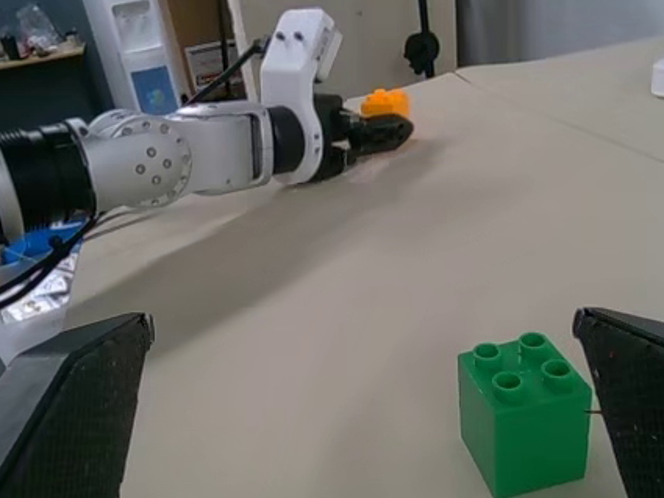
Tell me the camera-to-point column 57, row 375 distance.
7.1 centimeters
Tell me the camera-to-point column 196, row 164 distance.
39.8 centimeters
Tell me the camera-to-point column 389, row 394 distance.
24.8 centimeters
